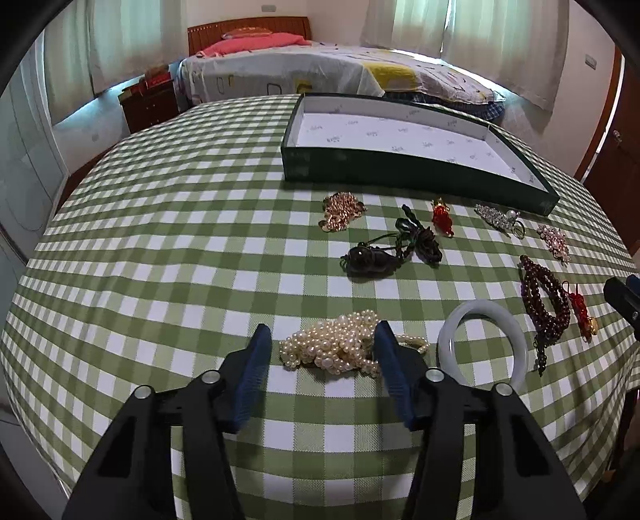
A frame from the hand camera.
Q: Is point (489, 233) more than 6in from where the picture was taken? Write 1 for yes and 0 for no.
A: 1
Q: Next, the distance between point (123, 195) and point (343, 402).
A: 303mm.
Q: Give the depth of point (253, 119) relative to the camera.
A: 315mm.
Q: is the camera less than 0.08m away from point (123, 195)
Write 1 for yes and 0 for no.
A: 0
